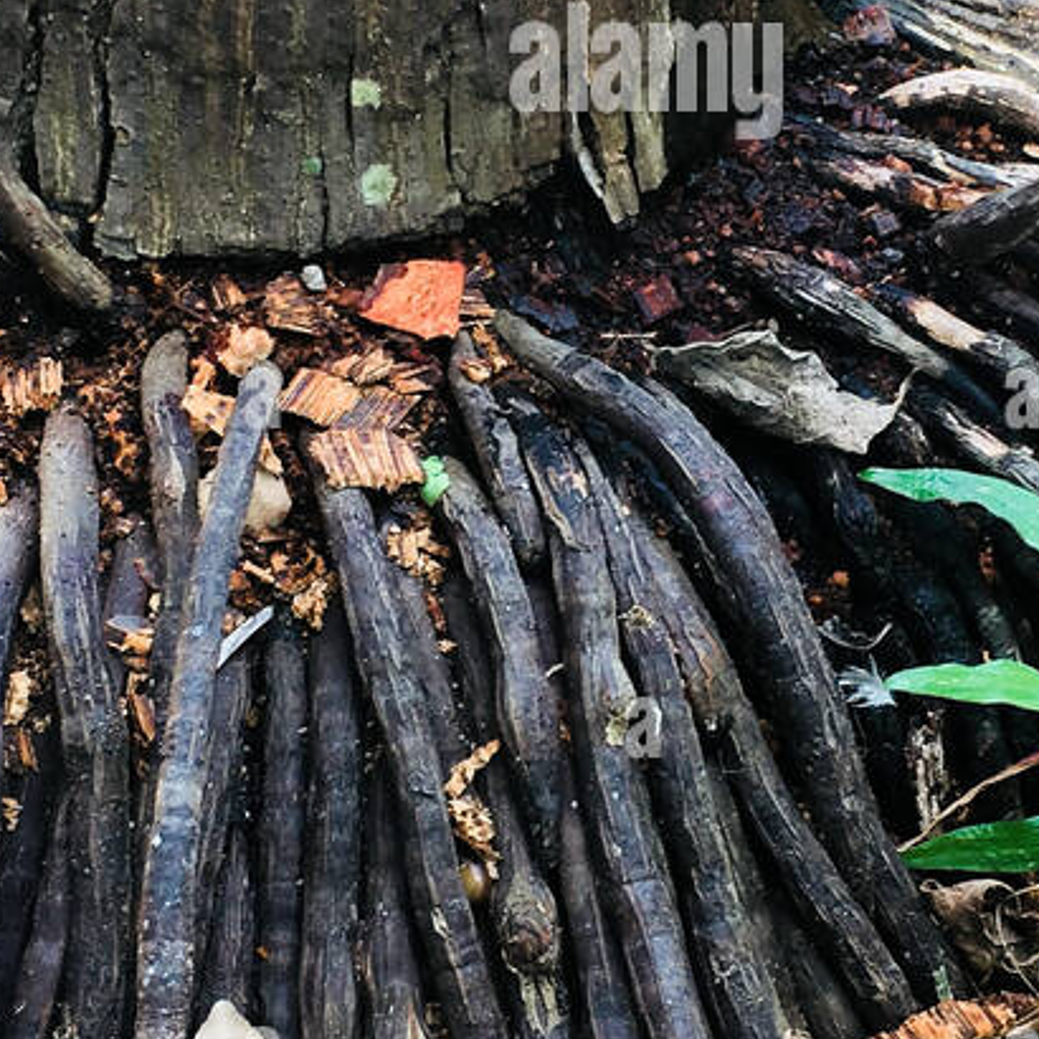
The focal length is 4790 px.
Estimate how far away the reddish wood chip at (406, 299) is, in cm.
91.3
